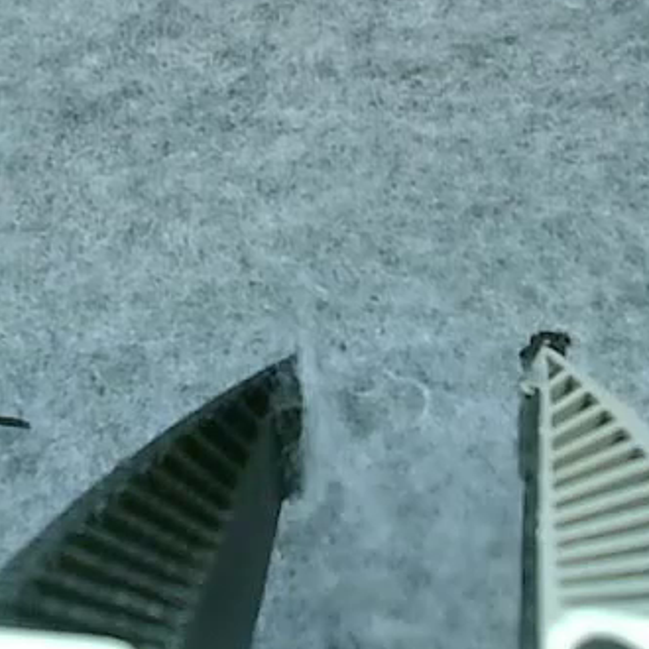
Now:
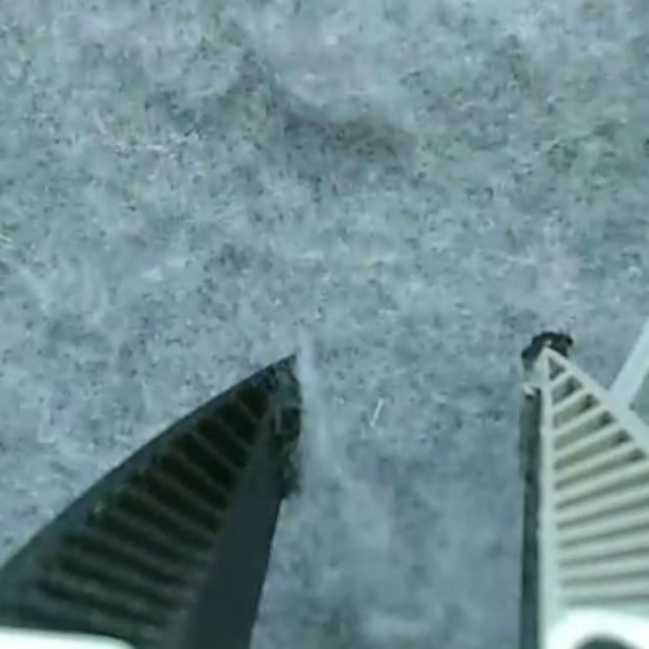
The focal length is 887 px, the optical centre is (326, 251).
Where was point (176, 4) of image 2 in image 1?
hidden
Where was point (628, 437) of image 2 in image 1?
on the gripper
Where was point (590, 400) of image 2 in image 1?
on the gripper
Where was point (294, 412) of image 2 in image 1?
on the gripper
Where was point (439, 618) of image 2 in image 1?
out of view
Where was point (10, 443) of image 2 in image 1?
out of view
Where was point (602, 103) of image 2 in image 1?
out of view
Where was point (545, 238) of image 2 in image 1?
out of view
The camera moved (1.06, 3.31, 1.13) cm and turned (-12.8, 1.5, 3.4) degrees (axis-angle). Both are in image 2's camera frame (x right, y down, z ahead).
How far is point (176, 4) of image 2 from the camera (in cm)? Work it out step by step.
In image 1: hidden, so can't triangulate
Depth ~ 13.8 cm
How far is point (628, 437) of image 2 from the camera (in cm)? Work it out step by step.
In image 1: it moves with the camera, so can't triangulate
Depth ~ 10.5 cm
